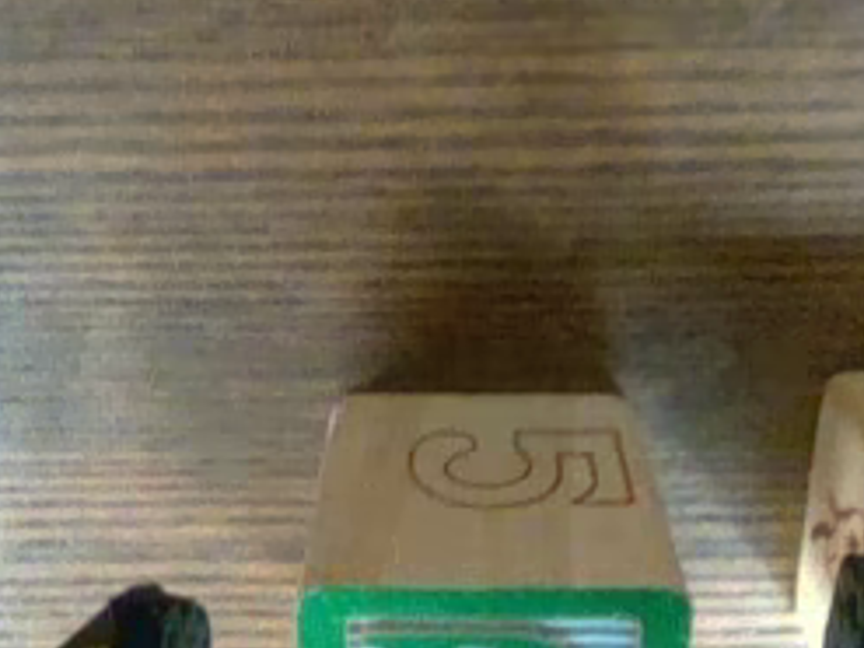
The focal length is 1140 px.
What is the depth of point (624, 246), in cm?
10.9
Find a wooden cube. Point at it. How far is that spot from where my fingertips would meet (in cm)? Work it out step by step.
Where the fingertips would meet: pixel (462, 645), depth ~ 9.5 cm
Wooden cube: pixel (491, 590), depth ~ 8.6 cm
Ahead = object depth - fingertip depth = 8.6 - 9.5 = -0.9 cm
Right of the fingertips ~ 0.2 cm
Down from the fingertips ~ -0.7 cm
Straight-line distance = sqrt(ahead**2 + right**2 + down**2) = sqrt((-0.9)**2 + 0.2**2 + (-0.7)**2) = 1.2 cm
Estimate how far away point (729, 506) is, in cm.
11.9
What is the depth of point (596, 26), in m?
0.10
